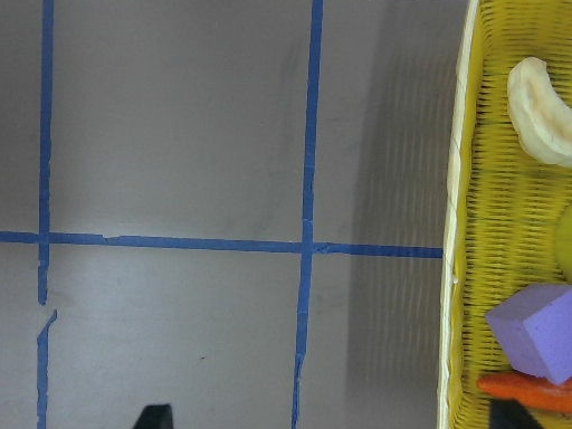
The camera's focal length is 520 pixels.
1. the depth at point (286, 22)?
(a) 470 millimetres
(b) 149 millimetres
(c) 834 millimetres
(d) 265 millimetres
a
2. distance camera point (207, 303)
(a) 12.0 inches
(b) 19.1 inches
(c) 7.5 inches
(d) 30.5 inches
b
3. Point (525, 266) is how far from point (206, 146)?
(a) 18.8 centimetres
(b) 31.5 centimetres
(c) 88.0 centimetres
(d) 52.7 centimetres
b
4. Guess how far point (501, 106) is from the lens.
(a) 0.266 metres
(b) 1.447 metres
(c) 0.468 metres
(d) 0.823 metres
c
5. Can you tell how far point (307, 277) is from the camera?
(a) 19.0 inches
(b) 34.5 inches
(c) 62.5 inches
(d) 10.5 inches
a
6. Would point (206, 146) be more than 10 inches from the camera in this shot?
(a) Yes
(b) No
a
